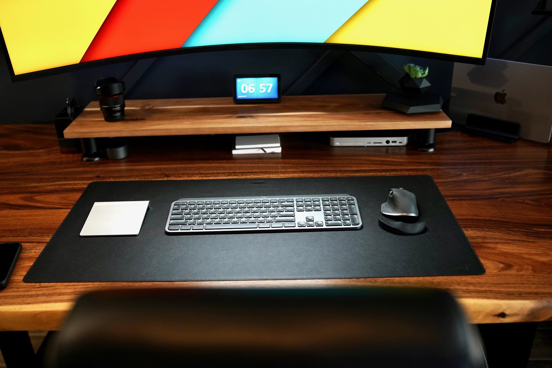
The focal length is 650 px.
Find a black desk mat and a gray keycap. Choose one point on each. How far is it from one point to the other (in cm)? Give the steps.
Black desk mat: pixel (258, 248), depth ≈ 138.6 cm
Gray keycap: pixel (230, 226), depth ≈ 144.8 cm
Gap in the image plane ≈ 7.6 cm
Depth gap = 144.8 - 138.6 = 6.2 cm
Distance = √(gap in the image plane² + depth gap²) = √(7.6² + 6.2²) = 9.8 cm
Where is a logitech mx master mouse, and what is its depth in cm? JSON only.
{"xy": [400, 203], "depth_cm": 147.1}
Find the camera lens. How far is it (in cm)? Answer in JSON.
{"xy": [111, 98], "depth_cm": 179.2}
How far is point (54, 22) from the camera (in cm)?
166.3
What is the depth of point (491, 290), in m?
1.260
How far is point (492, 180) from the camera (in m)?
1.643
